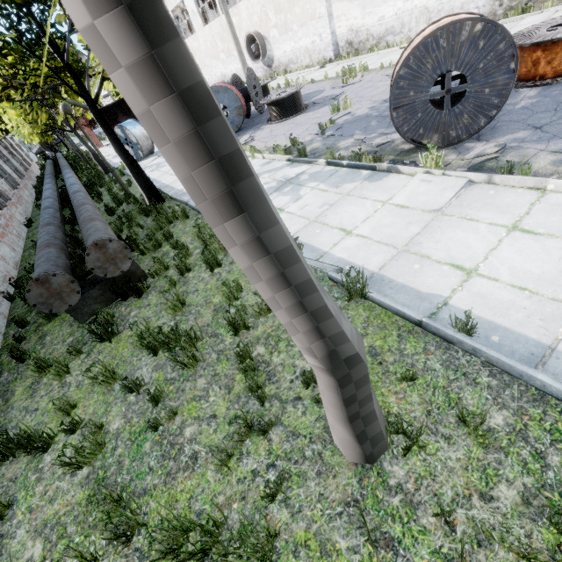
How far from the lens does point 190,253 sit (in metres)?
6.21

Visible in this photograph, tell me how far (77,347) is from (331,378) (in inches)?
201

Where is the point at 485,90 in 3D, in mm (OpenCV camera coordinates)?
(3749, -3507, 5160)

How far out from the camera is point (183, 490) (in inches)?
111

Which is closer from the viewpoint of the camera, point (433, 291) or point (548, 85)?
point (433, 291)

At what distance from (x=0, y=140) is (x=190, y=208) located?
3172 centimetres

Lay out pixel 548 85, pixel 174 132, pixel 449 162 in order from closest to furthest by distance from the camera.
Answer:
1. pixel 174 132
2. pixel 449 162
3. pixel 548 85

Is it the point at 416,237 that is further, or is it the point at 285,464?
the point at 416,237

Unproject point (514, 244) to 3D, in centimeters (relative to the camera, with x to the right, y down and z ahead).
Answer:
(300, -47, 362)

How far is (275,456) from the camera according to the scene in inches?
109

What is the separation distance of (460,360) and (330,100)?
12.8 meters

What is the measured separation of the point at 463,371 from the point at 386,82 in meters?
12.5

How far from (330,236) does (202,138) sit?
438 cm

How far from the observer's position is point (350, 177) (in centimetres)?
643

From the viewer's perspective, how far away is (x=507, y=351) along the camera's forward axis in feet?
9.00

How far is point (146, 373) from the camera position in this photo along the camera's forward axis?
4141 mm

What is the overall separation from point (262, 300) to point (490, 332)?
2.68m

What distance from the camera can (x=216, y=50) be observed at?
28.3 metres

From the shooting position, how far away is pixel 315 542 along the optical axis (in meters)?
2.21

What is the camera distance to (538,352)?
265 centimetres

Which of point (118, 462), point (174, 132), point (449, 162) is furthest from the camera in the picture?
point (449, 162)

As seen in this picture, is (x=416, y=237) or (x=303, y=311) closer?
(x=303, y=311)

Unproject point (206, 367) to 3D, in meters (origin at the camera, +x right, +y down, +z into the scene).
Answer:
(-1.02, 1.18, 3.85)
